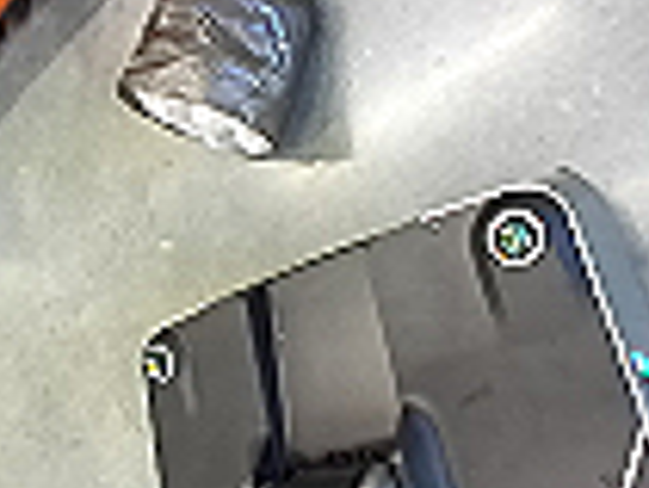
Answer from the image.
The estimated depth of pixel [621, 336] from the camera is 19.0 inches.
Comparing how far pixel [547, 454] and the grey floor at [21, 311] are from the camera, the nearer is pixel [547, 454].
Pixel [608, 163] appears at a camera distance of 29.5 inches.
